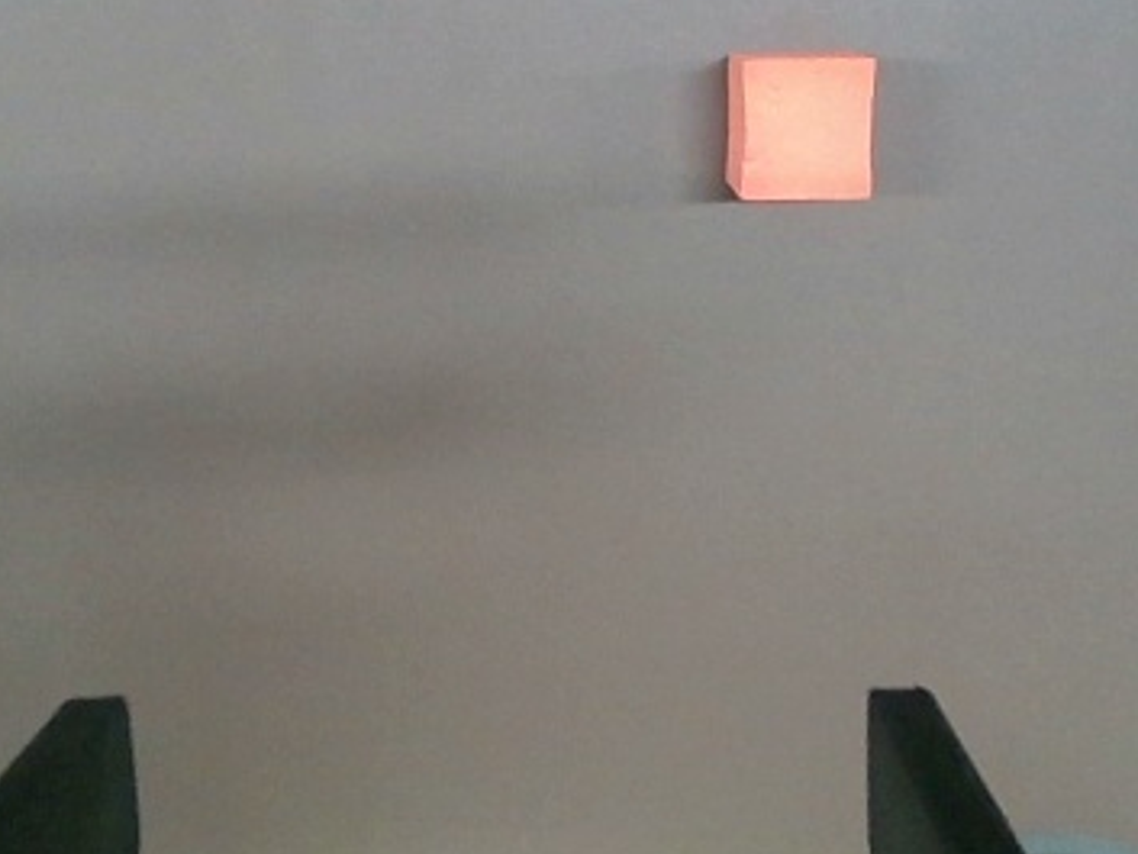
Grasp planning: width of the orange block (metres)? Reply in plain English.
A grasp on the orange block requires a jaw opening of about 0.07 m.
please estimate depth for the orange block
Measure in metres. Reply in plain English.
The orange block has a depth from the camera of 0.58 m.
